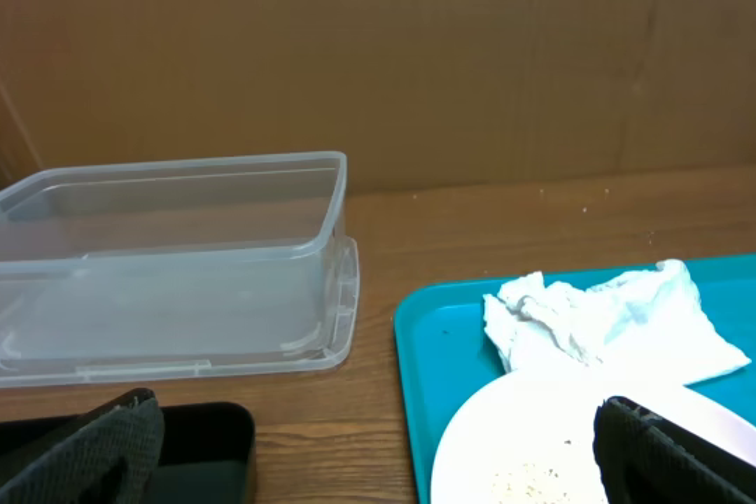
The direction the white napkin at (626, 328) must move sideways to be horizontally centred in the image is left.
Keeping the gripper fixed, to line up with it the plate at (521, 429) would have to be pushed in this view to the left.
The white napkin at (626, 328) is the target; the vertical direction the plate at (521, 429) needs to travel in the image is up.
